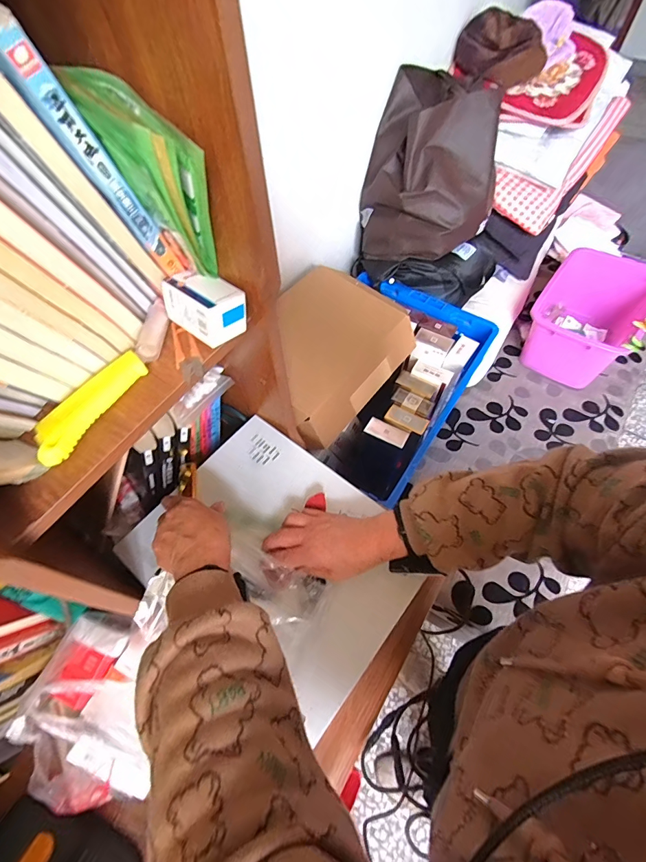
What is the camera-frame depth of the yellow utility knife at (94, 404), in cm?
37.6
